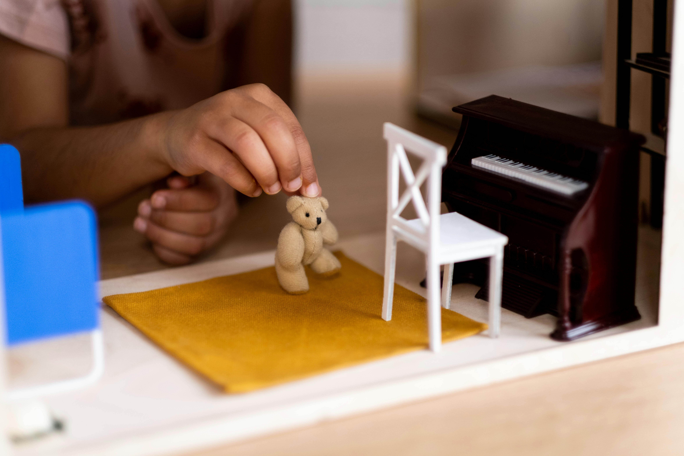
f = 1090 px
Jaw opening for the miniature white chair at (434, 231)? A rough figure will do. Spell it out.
Four centimetres
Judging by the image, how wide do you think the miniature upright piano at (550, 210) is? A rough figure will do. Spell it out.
Nine centimetres
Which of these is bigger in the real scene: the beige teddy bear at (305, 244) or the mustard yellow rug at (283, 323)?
The mustard yellow rug
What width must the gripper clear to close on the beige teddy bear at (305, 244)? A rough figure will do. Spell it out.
Three centimetres
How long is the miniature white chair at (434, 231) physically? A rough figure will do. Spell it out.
Nine centimetres
